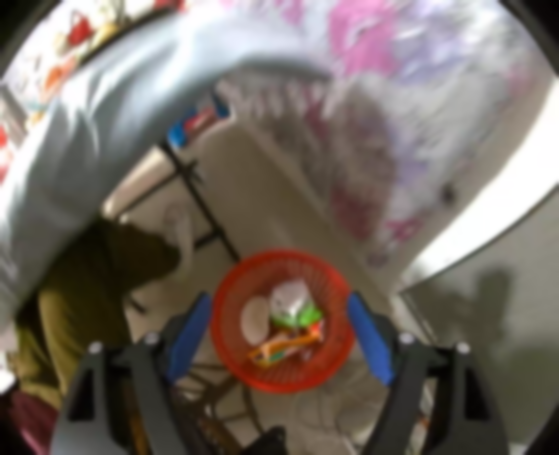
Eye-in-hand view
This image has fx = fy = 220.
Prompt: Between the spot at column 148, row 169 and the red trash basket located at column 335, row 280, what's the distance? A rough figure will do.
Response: 123 centimeters.

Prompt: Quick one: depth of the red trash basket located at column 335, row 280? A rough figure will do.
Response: 30 centimeters.

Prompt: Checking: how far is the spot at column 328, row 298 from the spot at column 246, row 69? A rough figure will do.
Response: 32 centimeters.

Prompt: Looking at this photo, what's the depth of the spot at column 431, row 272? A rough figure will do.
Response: 36 centimeters.

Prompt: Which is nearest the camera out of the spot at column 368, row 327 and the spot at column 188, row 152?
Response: The spot at column 368, row 327.

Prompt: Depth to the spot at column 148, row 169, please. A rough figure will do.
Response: 105 centimeters.

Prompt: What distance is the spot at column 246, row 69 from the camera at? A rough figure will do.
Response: 9 centimeters.

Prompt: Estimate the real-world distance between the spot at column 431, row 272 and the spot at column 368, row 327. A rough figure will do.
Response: 39 centimeters.

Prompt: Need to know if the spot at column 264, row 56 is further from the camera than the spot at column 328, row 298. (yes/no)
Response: No.

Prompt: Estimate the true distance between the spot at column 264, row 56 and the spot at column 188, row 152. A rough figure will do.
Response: 122 centimeters.

